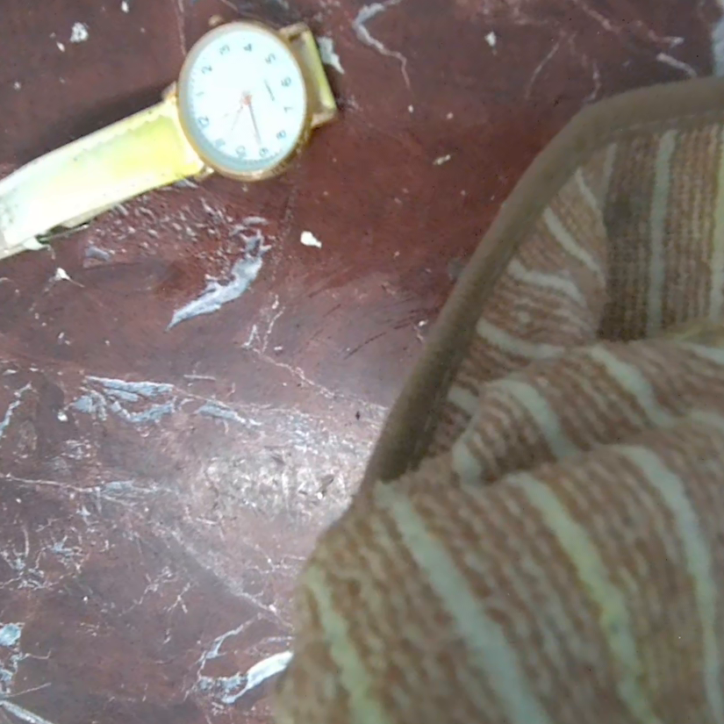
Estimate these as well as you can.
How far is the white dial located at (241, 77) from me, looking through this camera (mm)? approx. 132 mm
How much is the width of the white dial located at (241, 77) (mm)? approx. 29 mm
